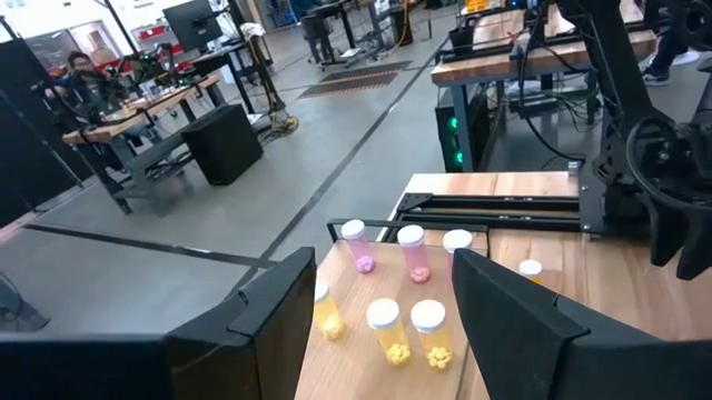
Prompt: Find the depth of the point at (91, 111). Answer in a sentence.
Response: From where the picture was taken, the point at (91, 111) is about 2.90 m away.

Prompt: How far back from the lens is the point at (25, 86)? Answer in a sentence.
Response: The estimated depth of the point at (25, 86) from the camera is 3.59 m.

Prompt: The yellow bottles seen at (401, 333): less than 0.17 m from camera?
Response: nope

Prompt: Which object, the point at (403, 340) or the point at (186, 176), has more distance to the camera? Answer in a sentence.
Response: Between the point at (403, 340) and the point at (186, 176), the greater distance from the camera belongs to the point at (186, 176).

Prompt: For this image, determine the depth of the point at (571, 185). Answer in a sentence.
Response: The range from the camera to the point at (571, 185) is 0.65 m.

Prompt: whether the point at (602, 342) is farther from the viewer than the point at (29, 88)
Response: nope

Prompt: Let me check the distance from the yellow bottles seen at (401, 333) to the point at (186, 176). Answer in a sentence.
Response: The point at (186, 176) lies at a distance from the yellow bottles seen at (401, 333) of about 3.75 m.

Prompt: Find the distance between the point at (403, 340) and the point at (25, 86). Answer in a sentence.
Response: Going straight from the point at (403, 340) to the point at (25, 86) covers 4.89 m.

